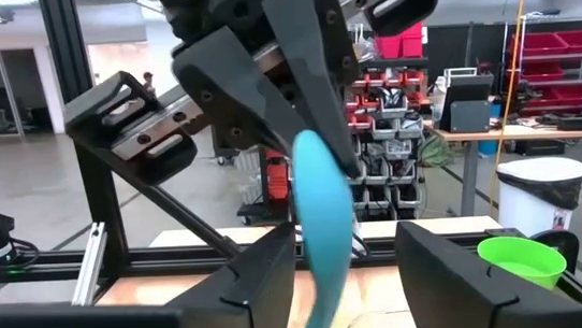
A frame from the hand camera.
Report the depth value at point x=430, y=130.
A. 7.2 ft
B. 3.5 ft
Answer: A. 7.2 ft
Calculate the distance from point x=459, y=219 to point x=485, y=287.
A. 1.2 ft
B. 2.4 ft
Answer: B. 2.4 ft
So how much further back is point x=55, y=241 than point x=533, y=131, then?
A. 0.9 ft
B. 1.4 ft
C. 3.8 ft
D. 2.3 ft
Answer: D. 2.3 ft
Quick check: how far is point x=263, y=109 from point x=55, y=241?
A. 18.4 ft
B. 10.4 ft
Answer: B. 10.4 ft
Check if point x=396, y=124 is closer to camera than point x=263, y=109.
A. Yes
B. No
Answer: B. No
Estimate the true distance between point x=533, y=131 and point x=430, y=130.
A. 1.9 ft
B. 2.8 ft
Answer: A. 1.9 ft
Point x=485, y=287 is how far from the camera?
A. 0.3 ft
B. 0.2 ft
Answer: B. 0.2 ft
